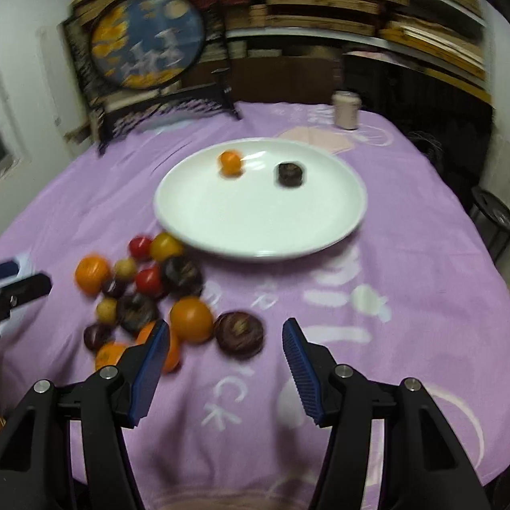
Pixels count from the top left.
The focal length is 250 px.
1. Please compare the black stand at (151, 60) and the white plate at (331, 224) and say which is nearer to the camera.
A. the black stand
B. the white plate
B.
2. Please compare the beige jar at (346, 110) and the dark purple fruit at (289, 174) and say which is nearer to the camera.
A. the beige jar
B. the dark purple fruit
B.
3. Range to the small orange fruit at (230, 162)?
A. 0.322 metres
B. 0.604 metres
A.
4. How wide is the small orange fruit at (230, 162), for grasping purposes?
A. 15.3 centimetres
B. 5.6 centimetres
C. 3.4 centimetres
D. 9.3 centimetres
C.
